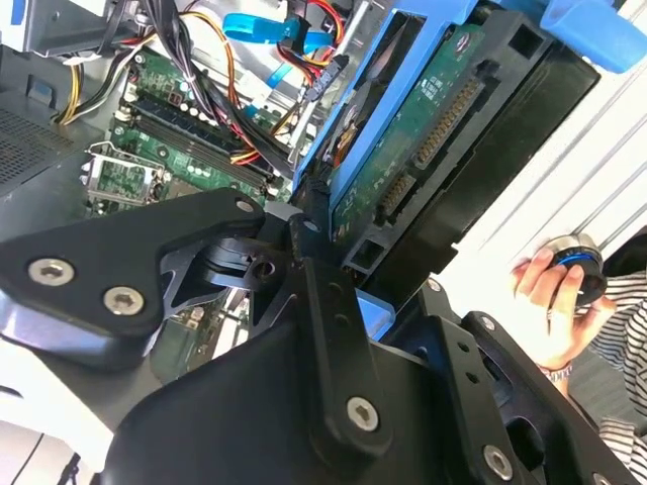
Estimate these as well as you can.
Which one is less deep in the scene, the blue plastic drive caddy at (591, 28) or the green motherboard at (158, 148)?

blue plastic drive caddy

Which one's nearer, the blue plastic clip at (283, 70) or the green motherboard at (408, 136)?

green motherboard

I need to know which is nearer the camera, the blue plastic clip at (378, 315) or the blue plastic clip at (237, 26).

blue plastic clip at (378, 315)

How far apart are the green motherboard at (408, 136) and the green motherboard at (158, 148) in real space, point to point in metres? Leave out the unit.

0.341

